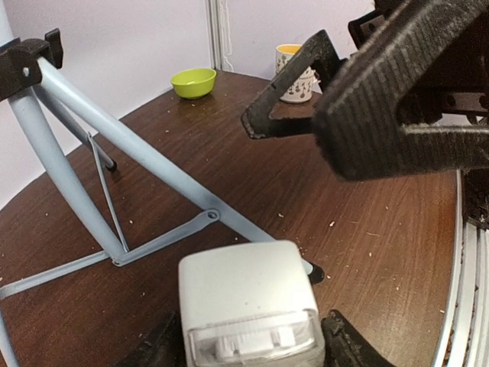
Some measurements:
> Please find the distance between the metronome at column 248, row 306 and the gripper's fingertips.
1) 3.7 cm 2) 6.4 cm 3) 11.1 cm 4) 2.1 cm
1) 3.7 cm
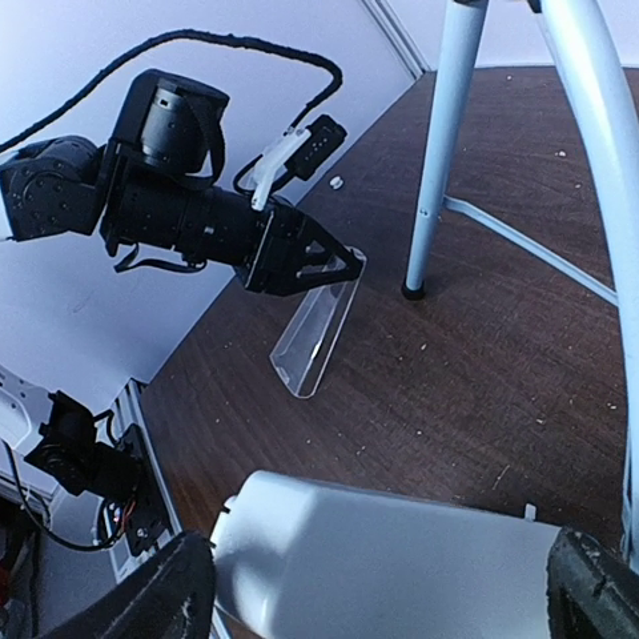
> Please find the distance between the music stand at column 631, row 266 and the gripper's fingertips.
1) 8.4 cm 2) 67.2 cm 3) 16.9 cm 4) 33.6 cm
1) 8.4 cm
